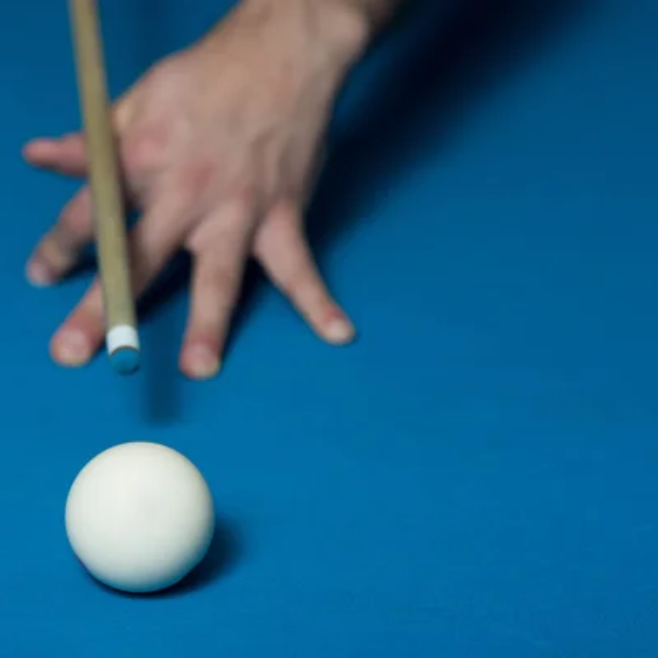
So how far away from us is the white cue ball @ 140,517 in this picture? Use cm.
73
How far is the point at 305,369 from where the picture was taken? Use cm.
89
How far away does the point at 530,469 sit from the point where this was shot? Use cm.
83
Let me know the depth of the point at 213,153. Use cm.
92
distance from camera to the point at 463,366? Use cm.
90
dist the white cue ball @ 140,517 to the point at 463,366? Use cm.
22
